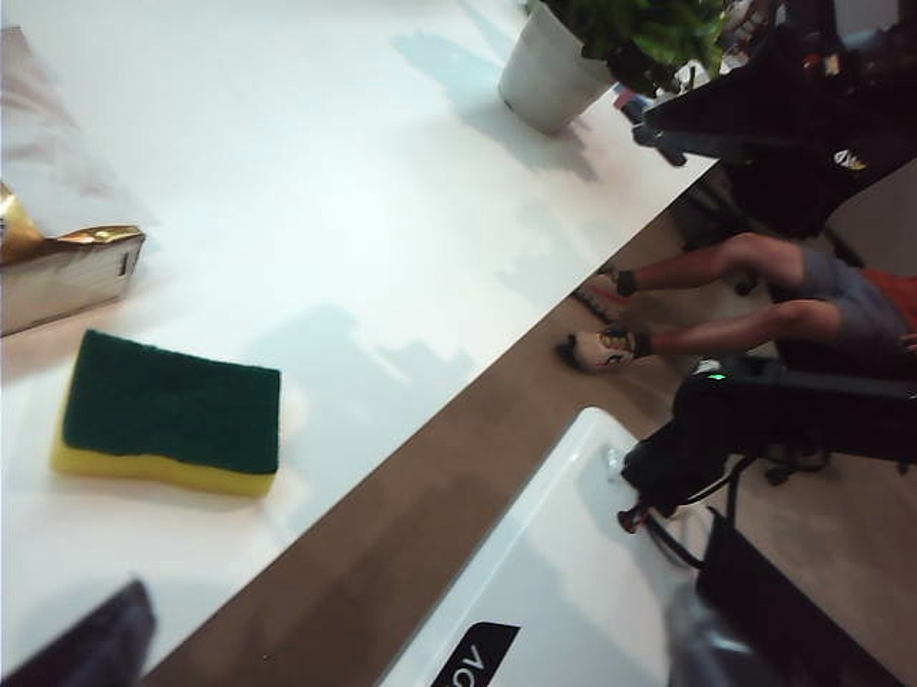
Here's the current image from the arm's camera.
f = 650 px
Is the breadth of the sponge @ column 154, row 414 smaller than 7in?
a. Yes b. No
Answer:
a. Yes
